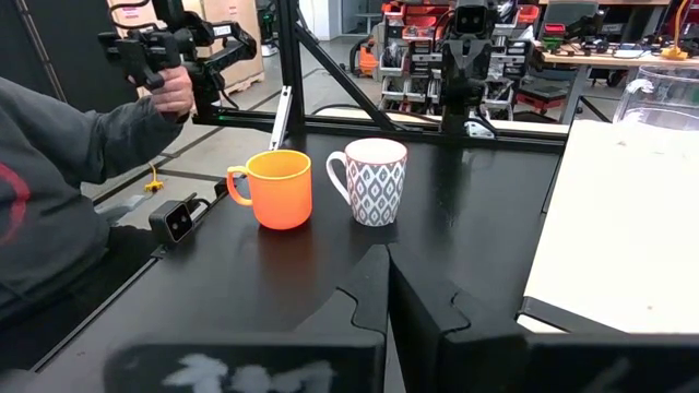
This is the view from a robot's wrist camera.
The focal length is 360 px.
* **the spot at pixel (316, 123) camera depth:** 81.8 centimetres
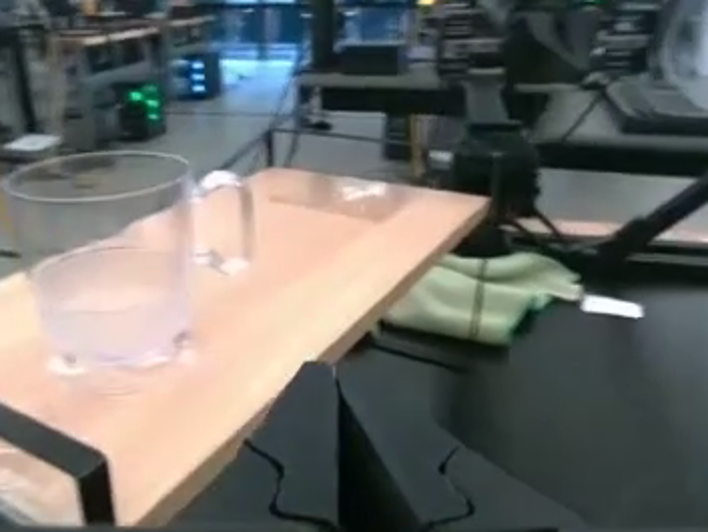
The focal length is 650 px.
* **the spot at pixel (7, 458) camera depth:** 21.3 centimetres
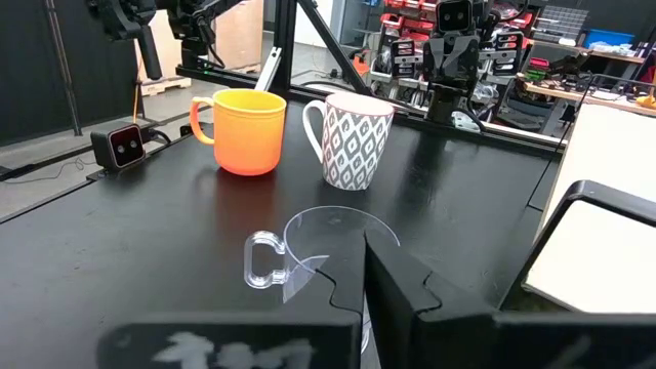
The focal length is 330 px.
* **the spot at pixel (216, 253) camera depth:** 28.9 centimetres
